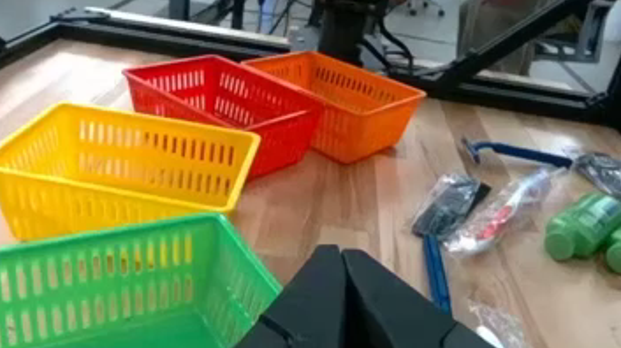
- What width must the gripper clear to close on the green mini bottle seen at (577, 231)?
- around 39mm
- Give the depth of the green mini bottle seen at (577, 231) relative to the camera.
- around 466mm
